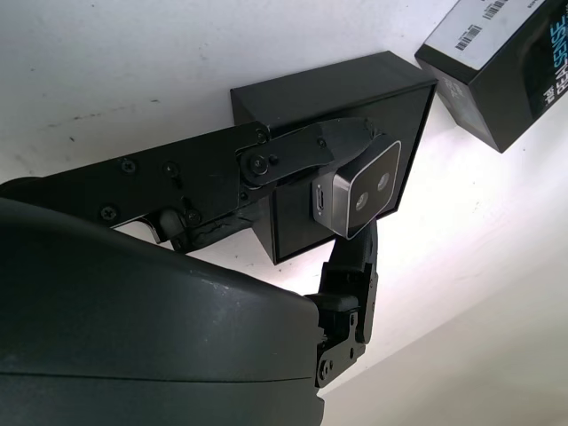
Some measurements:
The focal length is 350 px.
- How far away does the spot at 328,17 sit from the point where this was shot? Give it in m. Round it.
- 0.15 m
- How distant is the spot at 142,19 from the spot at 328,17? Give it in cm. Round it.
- 8 cm
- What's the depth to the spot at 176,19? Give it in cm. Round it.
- 13 cm
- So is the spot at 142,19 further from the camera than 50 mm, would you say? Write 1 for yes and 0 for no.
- 1
